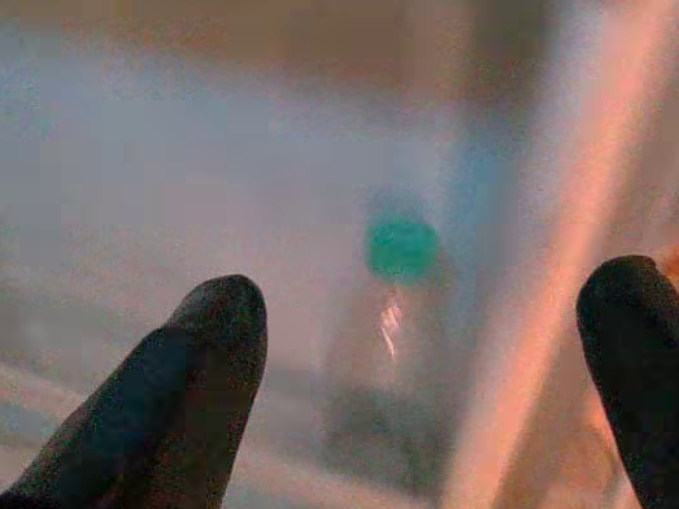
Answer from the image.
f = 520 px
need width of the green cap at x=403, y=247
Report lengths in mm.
My estimate is 30 mm.
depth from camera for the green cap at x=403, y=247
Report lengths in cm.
21.9 cm from the camera.
